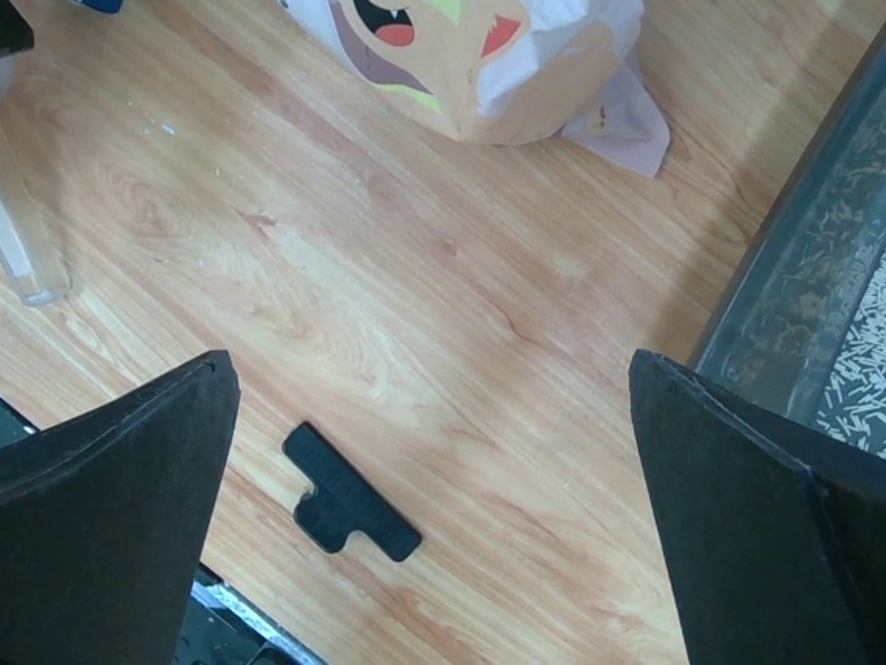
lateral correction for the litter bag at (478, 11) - Right
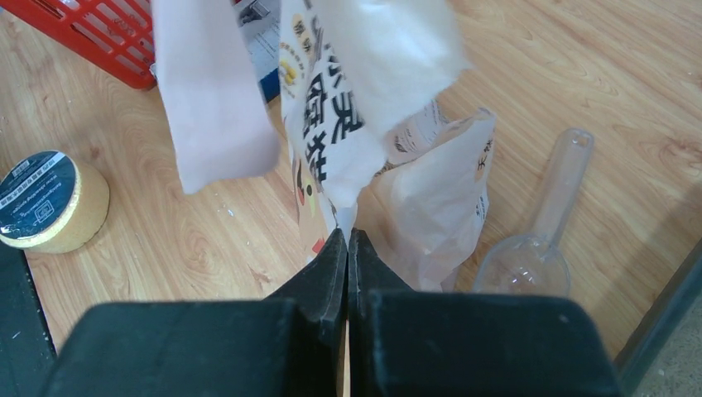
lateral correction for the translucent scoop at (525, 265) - Right
